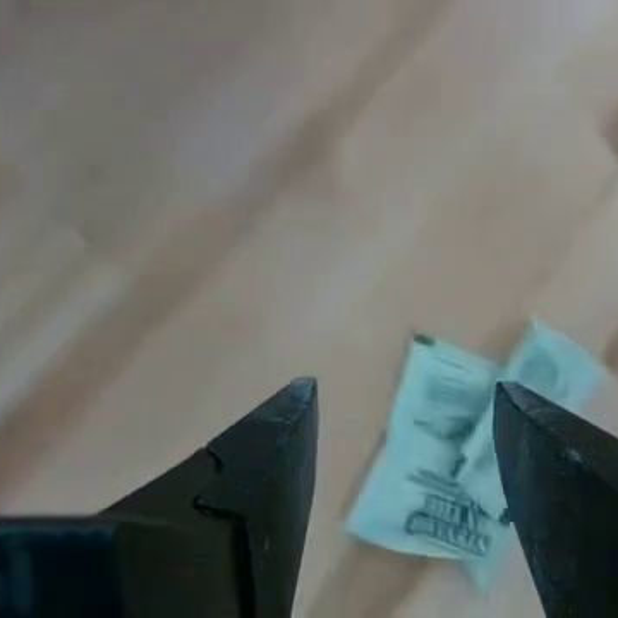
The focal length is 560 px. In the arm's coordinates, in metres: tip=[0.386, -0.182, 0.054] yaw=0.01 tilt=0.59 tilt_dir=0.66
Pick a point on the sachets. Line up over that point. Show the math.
Sachets: at (436, 464)
Where the gripper would land: (312, 382)
Error right in the picture ≈ 0.039 m
Error up in the picture ≈ -0.026 m
Picture right, in the arm's axes = (cos(yaw), sin(yaw)) = (cos(0.01), sin(0.01)) = (1.000, 0.010)
Picture up, in the arm's axes = (-sin(yaw), cos(yaw)) = (-0.010, 1.000)
Move = error right × picture right + error up × picture up = 0.039 × (1.000, 0.010) + (-0.026) × (-0.010, 1.000) = (0.039, -0.026) m
Goal = tip + move = (0.386, -0.182) + (0.039, -0.026) = (0.425, -0.208) m
Length of the move = √(0.039² + (-0.026)²) = 0.047 m
Lined up to begin with (within 0.02 m)? 0.047 ≥ 0.02, so no
